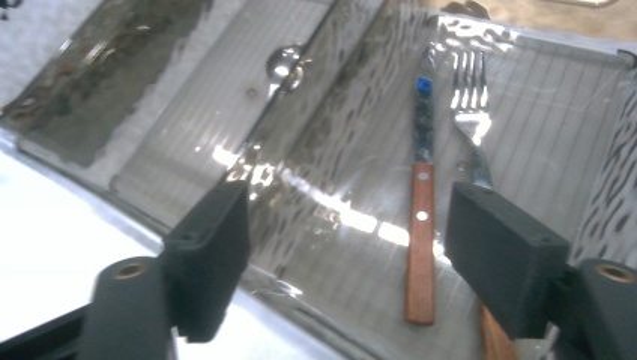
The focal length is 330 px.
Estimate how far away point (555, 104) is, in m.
0.227
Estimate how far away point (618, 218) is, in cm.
15.5
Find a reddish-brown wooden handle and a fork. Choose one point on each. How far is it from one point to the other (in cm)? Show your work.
Reddish-brown wooden handle: at (421, 270), depth ~ 19.1 cm
Fork: at (469, 101), depth ~ 24.1 cm
Offset in the image plane ~ 12.3 cm
Depth offset = 24.1 - 19.1 = 5.0 cm
Straight-line distance = sqrt(offset in the image plane**2 + depth offset**2) = sqrt(12.3**2 + 5.0**2) = 13.3 cm
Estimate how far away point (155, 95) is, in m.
0.308
